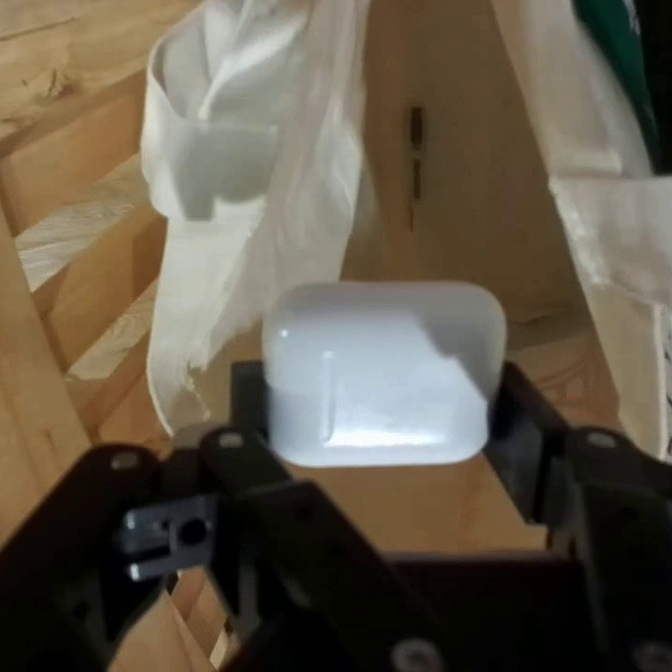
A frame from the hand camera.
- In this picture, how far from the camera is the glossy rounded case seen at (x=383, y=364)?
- The camera is 5.9 in from the glossy rounded case seen at (x=383, y=364).
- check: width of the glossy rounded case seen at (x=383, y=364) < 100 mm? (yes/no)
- yes
